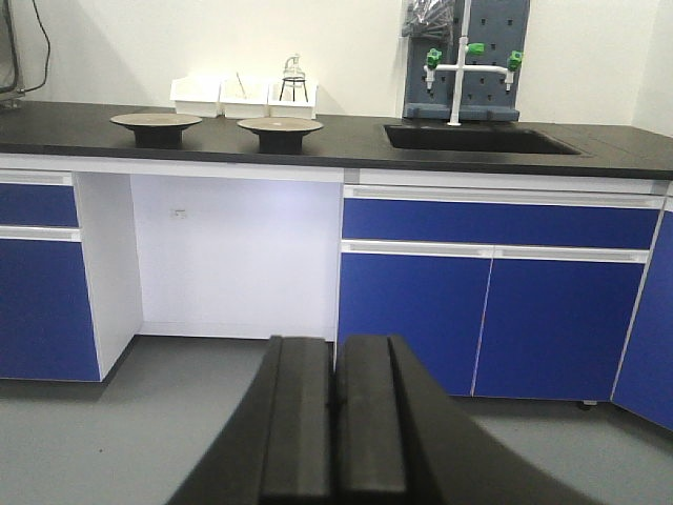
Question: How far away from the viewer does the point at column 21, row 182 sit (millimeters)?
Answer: Looks like 1298 millimeters.

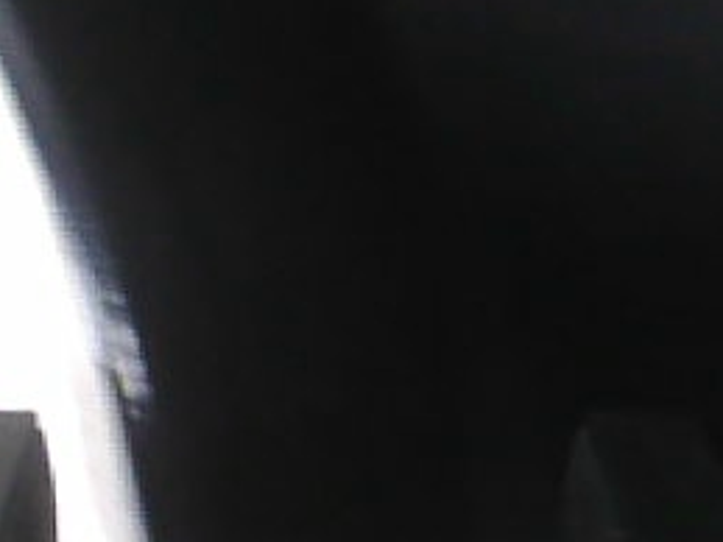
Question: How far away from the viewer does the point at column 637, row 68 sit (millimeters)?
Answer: Looks like 118 millimeters.

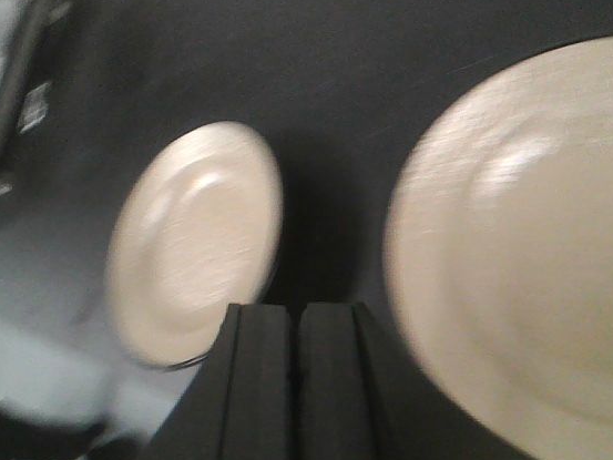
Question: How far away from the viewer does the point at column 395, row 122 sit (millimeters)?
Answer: Looks like 423 millimeters.

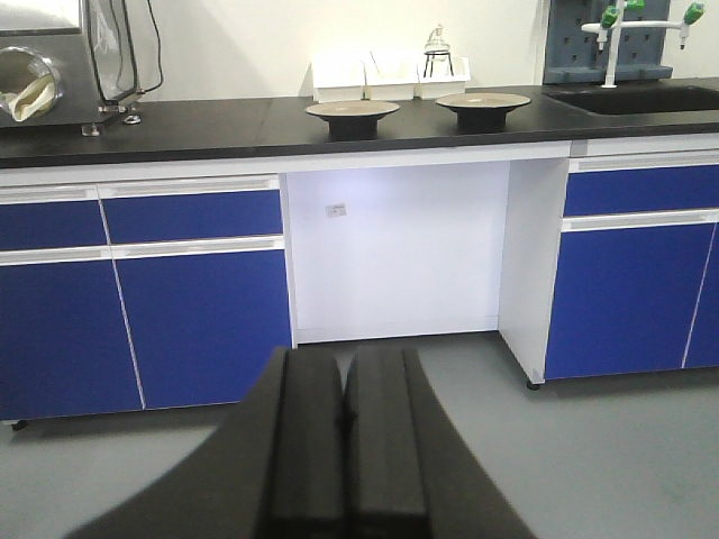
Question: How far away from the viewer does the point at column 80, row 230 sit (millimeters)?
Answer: Looks like 1250 millimeters.

